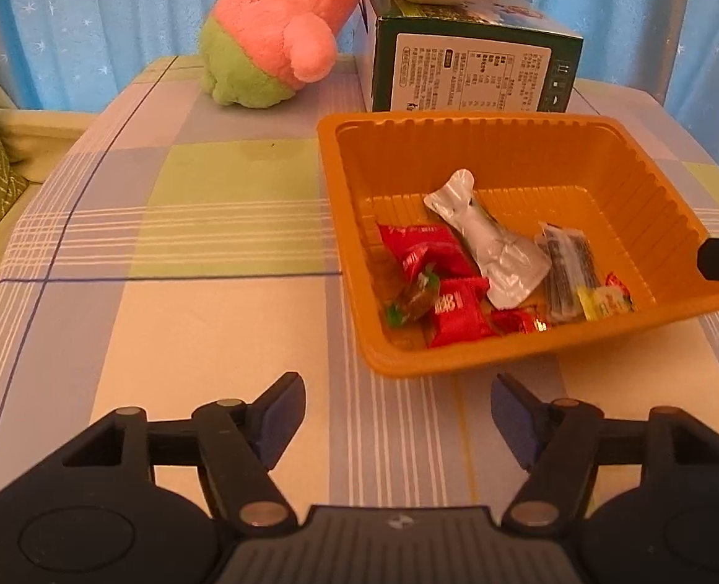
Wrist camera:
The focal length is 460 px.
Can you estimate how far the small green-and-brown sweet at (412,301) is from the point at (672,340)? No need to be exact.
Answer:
21 centimeters
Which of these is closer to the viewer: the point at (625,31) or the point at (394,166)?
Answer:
the point at (394,166)
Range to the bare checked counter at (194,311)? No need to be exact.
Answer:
30 centimeters
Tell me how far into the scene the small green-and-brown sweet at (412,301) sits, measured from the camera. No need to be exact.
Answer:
28 centimeters
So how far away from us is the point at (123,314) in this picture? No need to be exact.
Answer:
29 centimeters
